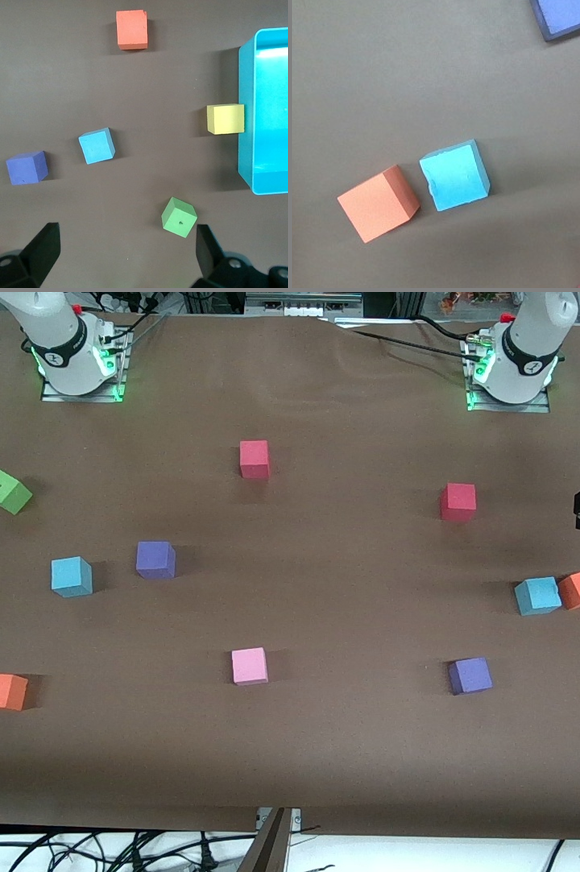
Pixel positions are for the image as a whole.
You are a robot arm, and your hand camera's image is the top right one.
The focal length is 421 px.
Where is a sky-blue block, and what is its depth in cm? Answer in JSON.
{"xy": [454, 177], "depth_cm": 45.1}
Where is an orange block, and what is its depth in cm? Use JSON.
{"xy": [379, 201], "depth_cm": 45.8}
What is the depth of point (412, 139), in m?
0.51
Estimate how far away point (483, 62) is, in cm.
49.6
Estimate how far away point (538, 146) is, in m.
0.51
